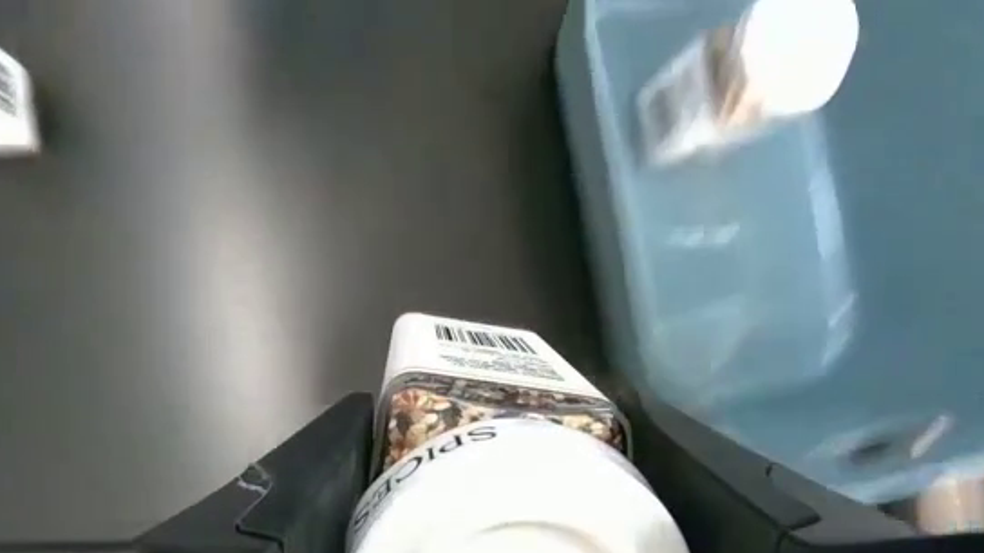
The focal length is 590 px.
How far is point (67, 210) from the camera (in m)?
0.295
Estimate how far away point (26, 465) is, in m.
0.291
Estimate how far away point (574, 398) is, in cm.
9.4
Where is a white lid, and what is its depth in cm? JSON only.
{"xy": [798, 46], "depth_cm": 23.1}
